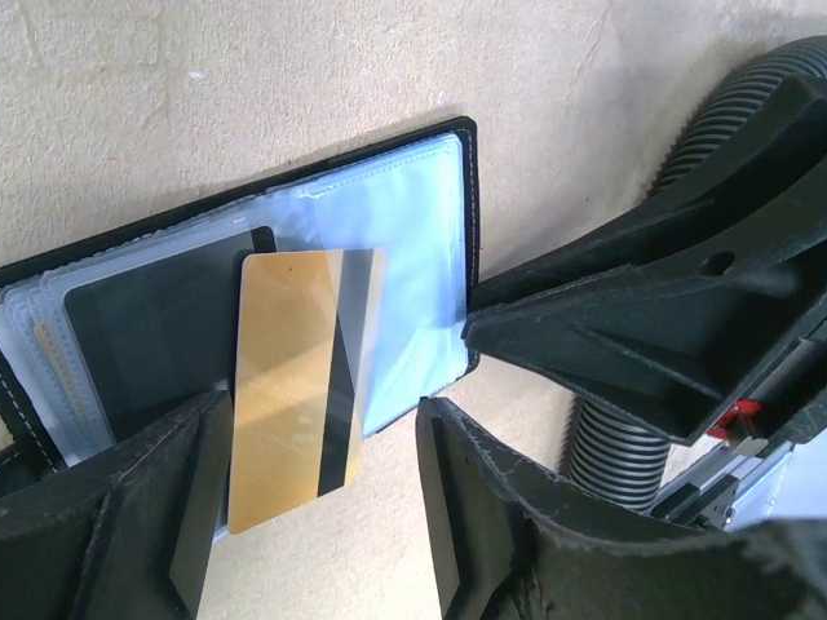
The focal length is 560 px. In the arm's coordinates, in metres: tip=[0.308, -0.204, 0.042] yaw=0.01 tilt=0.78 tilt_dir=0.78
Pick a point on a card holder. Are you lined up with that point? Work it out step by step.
Card holder: pixel (416, 257)
Spot straight below the gripper: (284, 376)
Error right in the picture ≈ 0.054 m
Error up in the picture ≈ 0.028 m
Picture right, in the arm's axes = (cos(yaw), sin(yaw)) = (cos(0.01), sin(0.01)) = (1.000, 0.010)
Picture up, in the arm's axes = (-sin(yaw), cos(yaw)) = (-0.010, 1.000)
Move = error right × picture right + error up × picture up = 0.054 × (1.000, 0.010) + 0.028 × (-0.010, 1.000) = (0.054, 0.029) m
Goal = tip + move = (0.308, -0.204) + (0.054, 0.029) = (0.362, -0.175) m
Distance to move = √(0.054² + 0.029²) = 0.061 m
Lined up (within 0.02 m)? 0.061 ≥ 0.02, so no
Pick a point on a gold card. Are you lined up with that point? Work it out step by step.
Gold card: pixel (293, 388)
Spot straight below the gripper: (284, 376)
Error right in the picture ≈ 0.004 m
Error up in the picture ≈ -0.005 m
Picture right, in the arm's axes = (cos(yaw), sin(yaw)) = (cos(0.01), sin(0.01)) = (1.000, 0.010)
Picture up, in the arm's axes = (-sin(yaw), cos(yaw)) = (-0.010, 1.000)
Move = error right × picture right + error up × picture up = 0.004 × (1.000, 0.010) + (-0.005) × (-0.010, 1.000) = (0.004, -0.005) m
Goal = tip + move = (0.308, -0.204) + (0.004, -0.005) = (0.312, -0.209) m
Distance to move = √(0.004² + (-0.005)²) = 0.006 m
Lined up (within 0.02 m)? 0.006 < 0.02, so yes
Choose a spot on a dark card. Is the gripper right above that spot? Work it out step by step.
Dark card: pixel (158, 336)
Spot straight below the gripper: (284, 376)
Error right in the picture ≈ -0.035 m
Error up in the picture ≈ 0.020 m
Picture right, in the arm's axes = (cos(yaw), sin(yaw)) = (cos(0.01), sin(0.01)) = (1.000, 0.010)
Picture up, in the arm's axes = (-sin(yaw), cos(yaw)) = (-0.010, 1.000)
Move = error right × picture right + error up × picture up = -0.035 × (1.000, 0.010) + 0.020 × (-0.010, 1.000) = (-0.035, 0.020) m
Goal = tip + move = (0.308, -0.204) + (-0.035, 0.020) = (0.273, -0.184) m
Distance to move = √((-0.035)² + 0.020²) = 0.040 m
Lined up (within 0.02 m)? 0.040 ≥ 0.02, so no
